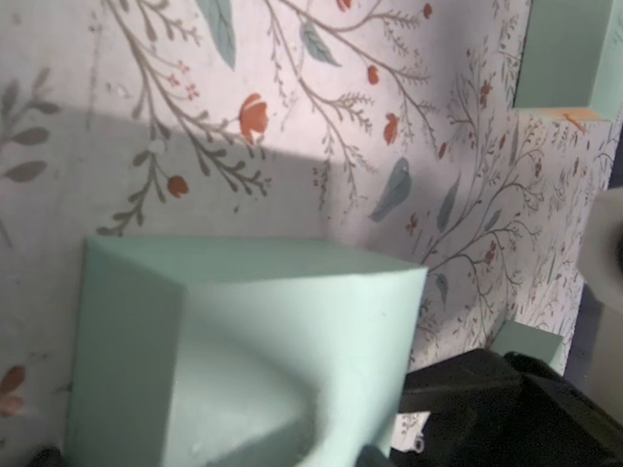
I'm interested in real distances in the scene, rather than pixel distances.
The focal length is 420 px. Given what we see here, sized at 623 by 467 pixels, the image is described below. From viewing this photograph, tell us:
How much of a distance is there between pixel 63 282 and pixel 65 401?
0.027 meters

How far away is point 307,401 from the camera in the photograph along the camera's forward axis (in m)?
0.099

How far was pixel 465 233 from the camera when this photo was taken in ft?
0.892

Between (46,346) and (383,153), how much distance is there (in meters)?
0.140

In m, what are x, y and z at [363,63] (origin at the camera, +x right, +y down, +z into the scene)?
(0.016, -0.055, 0.156)

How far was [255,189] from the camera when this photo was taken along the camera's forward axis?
124mm

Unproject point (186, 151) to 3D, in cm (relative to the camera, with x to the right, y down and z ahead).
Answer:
(-3.1, -1.9, 10.1)

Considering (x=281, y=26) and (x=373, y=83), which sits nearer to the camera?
(x=281, y=26)

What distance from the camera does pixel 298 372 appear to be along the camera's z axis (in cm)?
9.4

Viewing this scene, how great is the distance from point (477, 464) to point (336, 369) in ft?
0.333

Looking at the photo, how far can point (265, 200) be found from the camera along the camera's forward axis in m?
0.129

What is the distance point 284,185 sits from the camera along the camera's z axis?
0.134m

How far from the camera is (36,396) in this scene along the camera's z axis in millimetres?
80

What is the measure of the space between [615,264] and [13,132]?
15.9cm

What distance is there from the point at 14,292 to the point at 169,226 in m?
0.039

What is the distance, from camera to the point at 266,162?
12.6 centimetres

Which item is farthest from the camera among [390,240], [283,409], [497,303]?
[497,303]

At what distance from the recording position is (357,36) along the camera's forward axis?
150 millimetres

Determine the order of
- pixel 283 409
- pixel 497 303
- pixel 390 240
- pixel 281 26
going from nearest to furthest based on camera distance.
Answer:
1. pixel 283 409
2. pixel 281 26
3. pixel 390 240
4. pixel 497 303

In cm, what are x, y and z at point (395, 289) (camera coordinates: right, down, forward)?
(2.0, 1.4, 12.0)

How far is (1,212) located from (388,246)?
0.158 m

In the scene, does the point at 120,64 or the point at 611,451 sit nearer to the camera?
the point at 120,64

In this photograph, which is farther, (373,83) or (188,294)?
(373,83)
